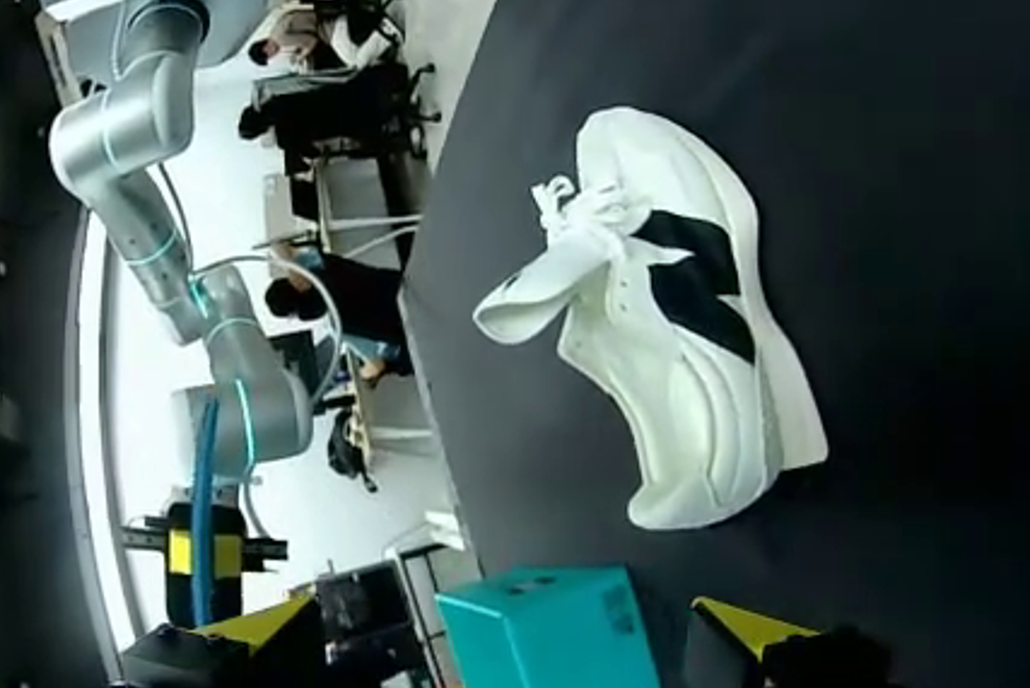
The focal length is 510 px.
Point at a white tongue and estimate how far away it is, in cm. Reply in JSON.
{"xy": [529, 300], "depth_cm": 25.2}
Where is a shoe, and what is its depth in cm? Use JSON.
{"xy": [647, 269], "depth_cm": 26.3}
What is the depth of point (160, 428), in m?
2.825
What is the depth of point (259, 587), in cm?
276.4
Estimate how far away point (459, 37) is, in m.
2.287
